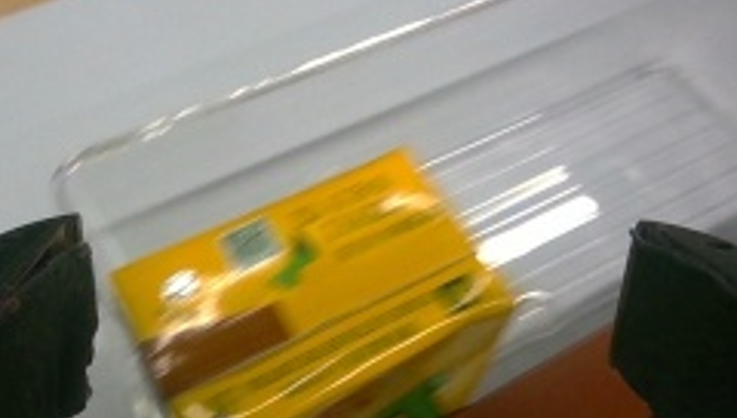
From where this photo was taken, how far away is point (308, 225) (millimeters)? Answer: ~125 mm.
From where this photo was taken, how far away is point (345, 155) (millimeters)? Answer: ~282 mm.
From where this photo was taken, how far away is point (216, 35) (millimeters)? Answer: ~321 mm.
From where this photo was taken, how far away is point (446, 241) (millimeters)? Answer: ~126 mm.
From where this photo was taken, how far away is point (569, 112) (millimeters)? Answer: ~299 mm.
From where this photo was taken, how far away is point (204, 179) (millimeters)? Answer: ~271 mm.
